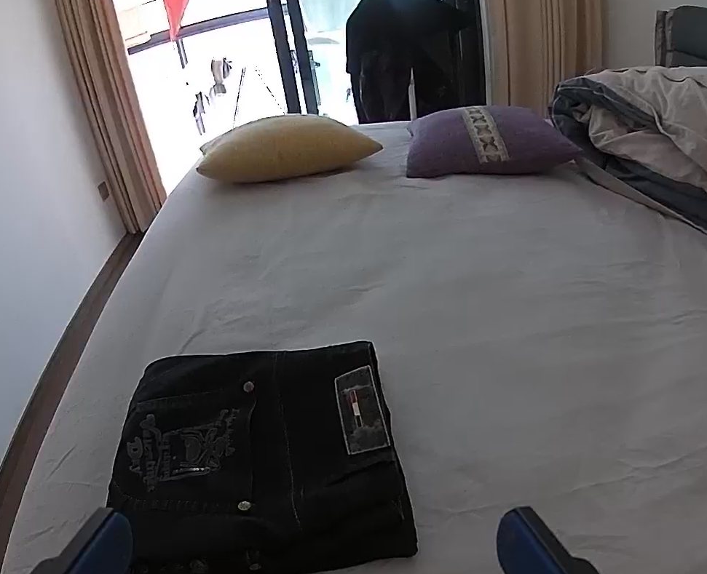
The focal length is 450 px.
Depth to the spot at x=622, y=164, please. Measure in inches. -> Maybe 39.9 inches.
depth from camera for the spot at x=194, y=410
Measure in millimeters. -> 403 millimeters, roughly.
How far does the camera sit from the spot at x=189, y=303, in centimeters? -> Looks like 65.3 centimeters.
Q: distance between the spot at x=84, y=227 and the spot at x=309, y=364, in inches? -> About 78.0 inches, straight-line.
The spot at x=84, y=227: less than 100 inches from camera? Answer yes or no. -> Yes.
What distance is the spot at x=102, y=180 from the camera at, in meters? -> Roughly 2.124 meters.
